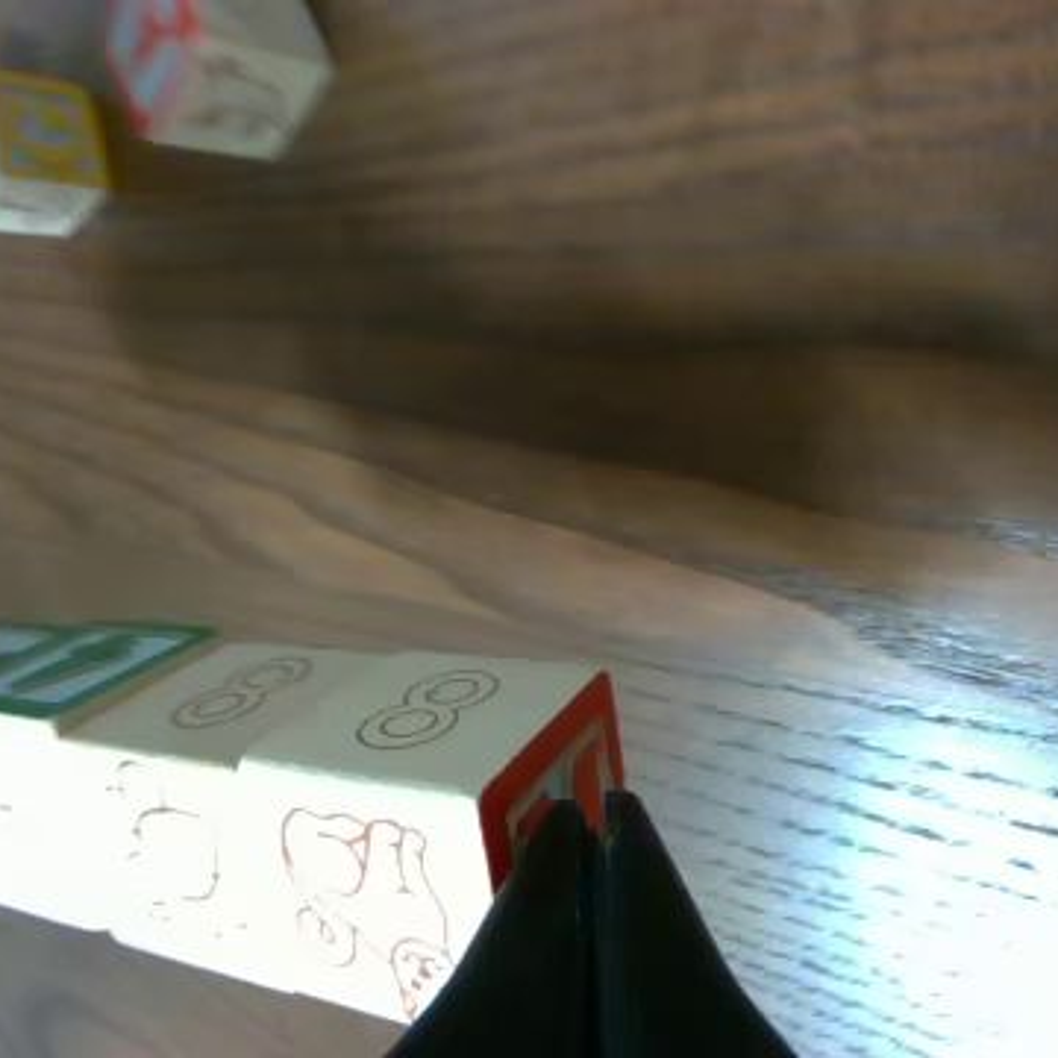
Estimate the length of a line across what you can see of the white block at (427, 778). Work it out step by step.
Real size ≈ 3.8 cm
Edges: (291, 928), (532, 663)
Size in the image = √((532 − 291)² + (928 − 663)²) = 358 px
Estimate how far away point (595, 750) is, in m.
0.107
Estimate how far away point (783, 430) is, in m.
0.146
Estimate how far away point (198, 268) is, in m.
0.236
